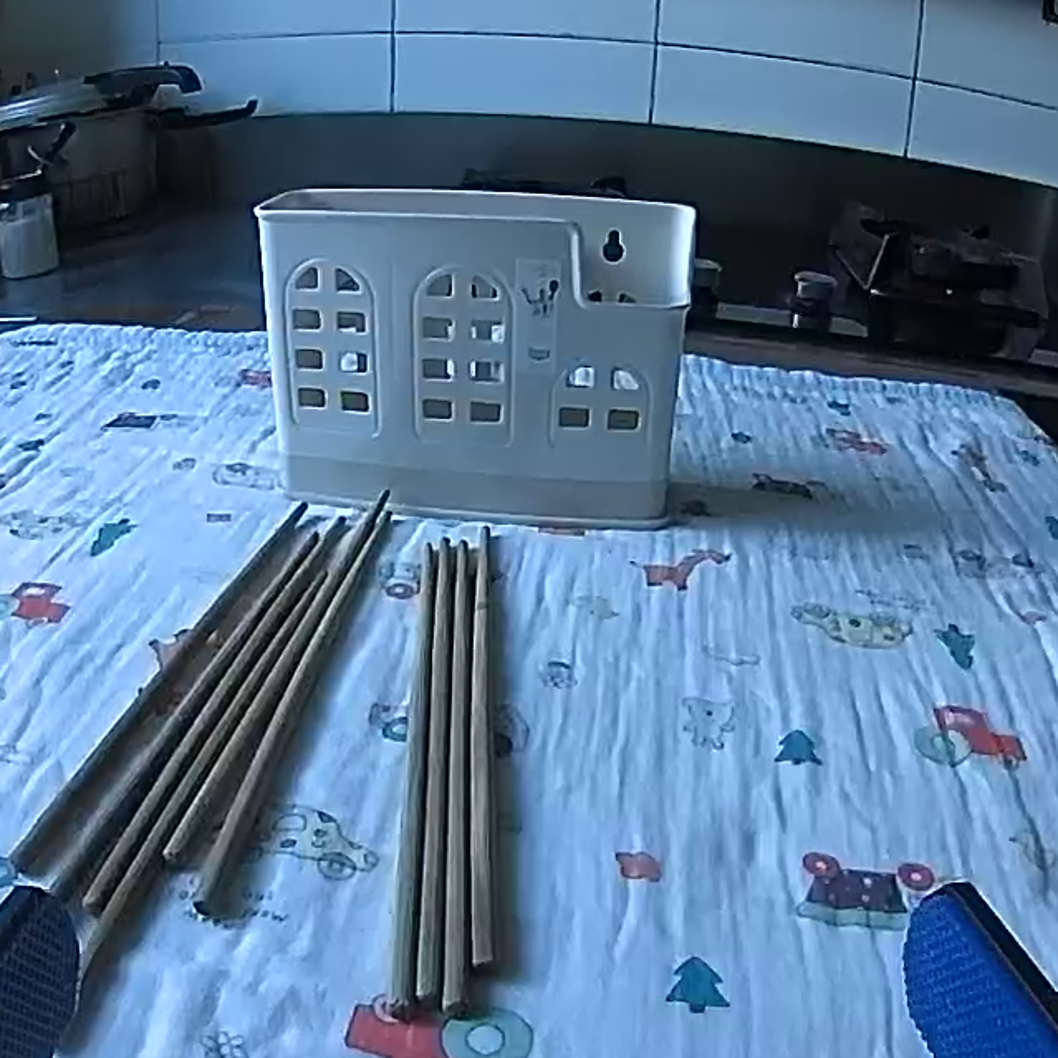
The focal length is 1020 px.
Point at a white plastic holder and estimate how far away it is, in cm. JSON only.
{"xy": [480, 353], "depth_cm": 43.7}
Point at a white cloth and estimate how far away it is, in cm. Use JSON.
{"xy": [894, 659], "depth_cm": 38.4}
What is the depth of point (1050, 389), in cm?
75.7
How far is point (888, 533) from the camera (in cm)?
48.2
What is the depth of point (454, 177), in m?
1.208
